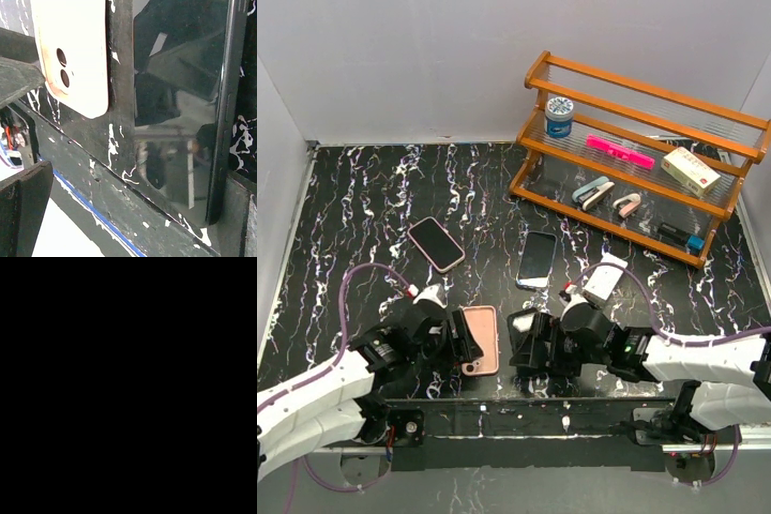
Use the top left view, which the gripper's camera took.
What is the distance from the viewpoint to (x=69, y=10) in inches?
7.69

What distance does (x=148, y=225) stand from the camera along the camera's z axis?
8.72 inches

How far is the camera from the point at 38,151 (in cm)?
35.7

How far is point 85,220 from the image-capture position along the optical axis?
30.9 cm

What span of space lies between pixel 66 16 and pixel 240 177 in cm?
16.1

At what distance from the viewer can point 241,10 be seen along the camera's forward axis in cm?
9.7

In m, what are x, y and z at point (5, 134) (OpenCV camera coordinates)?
(-0.171, 0.008, 0.393)

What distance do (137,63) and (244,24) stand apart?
0.206 feet

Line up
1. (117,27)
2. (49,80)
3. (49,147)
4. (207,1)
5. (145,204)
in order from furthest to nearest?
(49,147) > (49,80) > (145,204) > (117,27) > (207,1)

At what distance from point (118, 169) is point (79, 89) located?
71mm

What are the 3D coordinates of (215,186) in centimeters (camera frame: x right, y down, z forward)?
(4.0, 2.7, 12.3)

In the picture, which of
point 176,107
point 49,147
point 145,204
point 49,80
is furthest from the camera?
point 49,147

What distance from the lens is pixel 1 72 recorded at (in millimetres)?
177

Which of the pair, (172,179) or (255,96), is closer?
(255,96)

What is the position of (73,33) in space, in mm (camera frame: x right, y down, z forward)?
(-39, -68, 200)

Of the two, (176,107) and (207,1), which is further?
(176,107)

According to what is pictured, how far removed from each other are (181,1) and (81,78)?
4.42 inches

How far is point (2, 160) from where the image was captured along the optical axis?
49.5 cm

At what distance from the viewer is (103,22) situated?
17.1 centimetres

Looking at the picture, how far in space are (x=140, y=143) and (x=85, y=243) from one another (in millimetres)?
221

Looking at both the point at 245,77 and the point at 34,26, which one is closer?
the point at 245,77

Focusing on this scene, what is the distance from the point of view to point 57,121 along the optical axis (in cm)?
27.9

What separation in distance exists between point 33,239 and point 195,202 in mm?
79
